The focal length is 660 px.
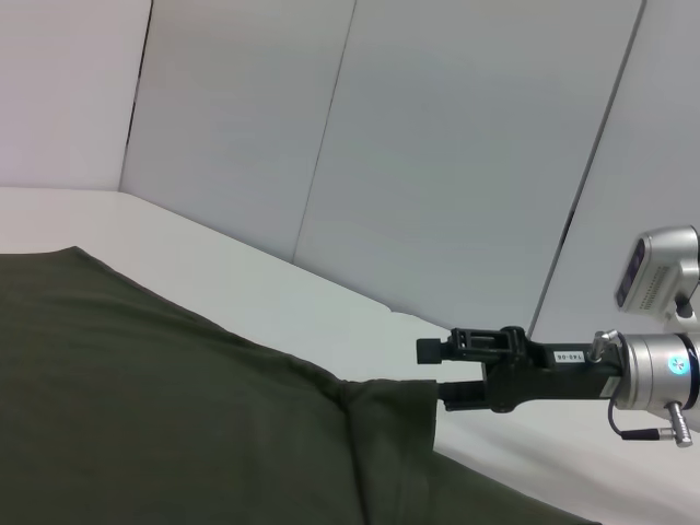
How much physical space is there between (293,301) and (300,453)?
368 mm

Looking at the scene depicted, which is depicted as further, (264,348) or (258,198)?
(258,198)

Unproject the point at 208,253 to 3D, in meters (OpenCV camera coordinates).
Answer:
(-0.192, -0.020, 0.956)

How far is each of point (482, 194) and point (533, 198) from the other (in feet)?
0.212

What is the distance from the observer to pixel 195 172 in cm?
109.9

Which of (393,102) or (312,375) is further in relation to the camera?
(393,102)

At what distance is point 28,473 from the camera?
400mm

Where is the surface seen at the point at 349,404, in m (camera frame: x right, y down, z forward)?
(0.006, 0.121, 0.587)

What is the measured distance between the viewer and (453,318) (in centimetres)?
91.1

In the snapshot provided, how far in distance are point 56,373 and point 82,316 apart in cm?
12.2

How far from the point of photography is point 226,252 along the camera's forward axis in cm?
98.9

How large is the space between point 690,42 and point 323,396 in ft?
1.866

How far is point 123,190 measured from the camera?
116.7 cm

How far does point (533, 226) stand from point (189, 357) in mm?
469

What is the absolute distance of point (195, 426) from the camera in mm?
499

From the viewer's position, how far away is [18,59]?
0.939m

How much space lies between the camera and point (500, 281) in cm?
87.5

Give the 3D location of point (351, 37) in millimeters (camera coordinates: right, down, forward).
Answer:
(13, -323, 942)

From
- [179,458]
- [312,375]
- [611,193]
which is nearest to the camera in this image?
[179,458]

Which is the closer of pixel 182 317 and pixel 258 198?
pixel 182 317

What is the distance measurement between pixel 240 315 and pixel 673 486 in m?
0.462

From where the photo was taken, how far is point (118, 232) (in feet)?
3.081

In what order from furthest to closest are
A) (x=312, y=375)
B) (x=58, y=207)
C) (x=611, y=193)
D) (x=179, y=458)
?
1. (x=58, y=207)
2. (x=611, y=193)
3. (x=312, y=375)
4. (x=179, y=458)
